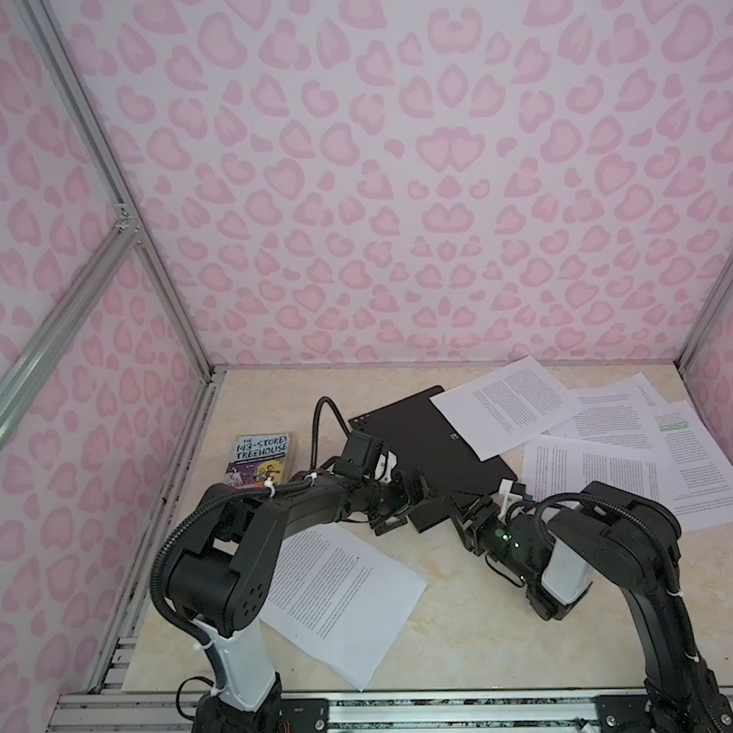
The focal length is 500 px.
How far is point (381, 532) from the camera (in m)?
0.912
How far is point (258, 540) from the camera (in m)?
0.504
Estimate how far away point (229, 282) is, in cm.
108.5
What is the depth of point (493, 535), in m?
0.863
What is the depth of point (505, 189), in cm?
94.2
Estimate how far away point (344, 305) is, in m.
1.133
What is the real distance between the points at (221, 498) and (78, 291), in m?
0.516
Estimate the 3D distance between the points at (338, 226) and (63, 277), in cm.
47.5
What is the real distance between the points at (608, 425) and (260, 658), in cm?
83.4
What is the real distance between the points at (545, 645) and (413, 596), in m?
0.232
